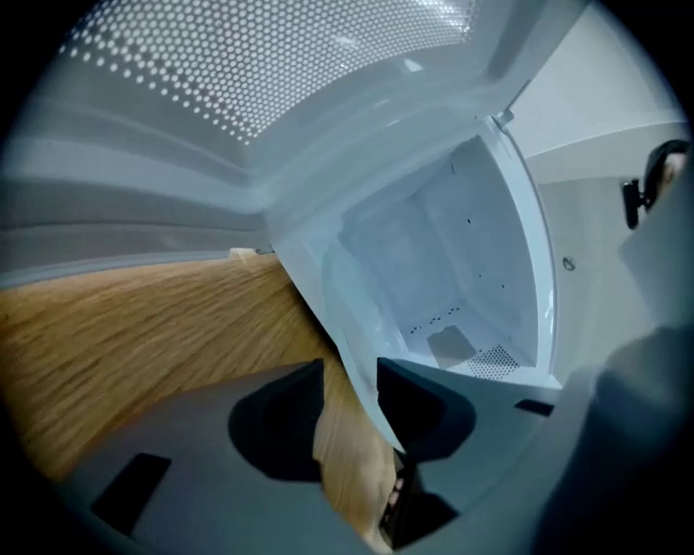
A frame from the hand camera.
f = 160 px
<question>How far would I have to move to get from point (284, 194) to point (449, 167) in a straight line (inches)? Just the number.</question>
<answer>7</answer>
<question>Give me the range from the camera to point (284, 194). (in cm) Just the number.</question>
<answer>8</answer>
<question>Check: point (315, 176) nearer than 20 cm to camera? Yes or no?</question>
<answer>yes</answer>
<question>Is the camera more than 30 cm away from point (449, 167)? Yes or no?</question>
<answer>no</answer>
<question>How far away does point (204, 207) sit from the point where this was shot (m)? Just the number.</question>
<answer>0.05</answer>
